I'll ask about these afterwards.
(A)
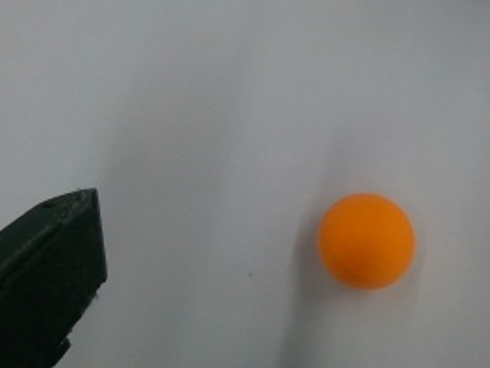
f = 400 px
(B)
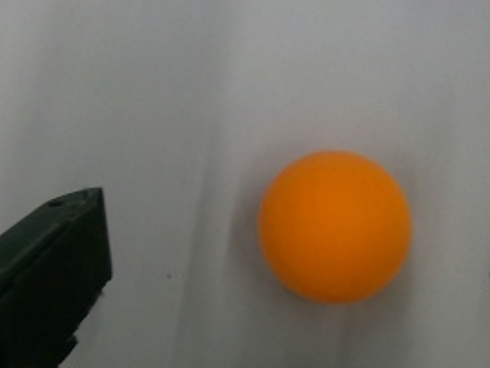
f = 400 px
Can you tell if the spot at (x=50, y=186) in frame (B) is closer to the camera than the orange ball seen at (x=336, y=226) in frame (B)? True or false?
False.
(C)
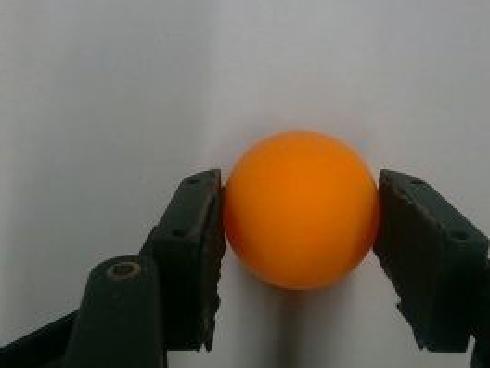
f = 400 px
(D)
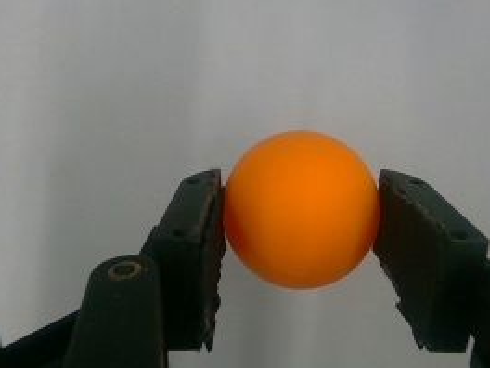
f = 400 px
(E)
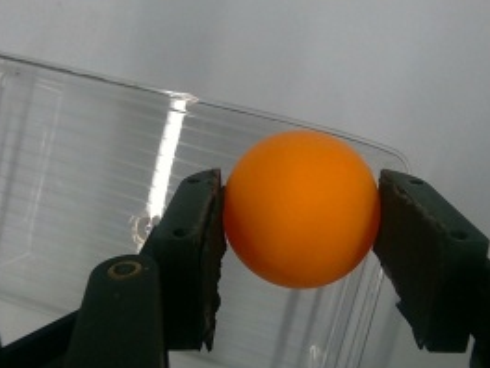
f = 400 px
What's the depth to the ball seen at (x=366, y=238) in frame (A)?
It's about 155 millimetres away.
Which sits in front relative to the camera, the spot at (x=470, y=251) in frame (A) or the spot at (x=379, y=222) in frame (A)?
That's the spot at (x=379, y=222) in frame (A).
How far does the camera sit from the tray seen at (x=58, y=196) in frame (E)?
275 millimetres.
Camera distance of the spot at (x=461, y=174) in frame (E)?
I'd say 228 millimetres.
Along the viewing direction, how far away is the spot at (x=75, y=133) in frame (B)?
Close to 144 millimetres.
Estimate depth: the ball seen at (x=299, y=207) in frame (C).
It's roughly 77 millimetres from the lens.
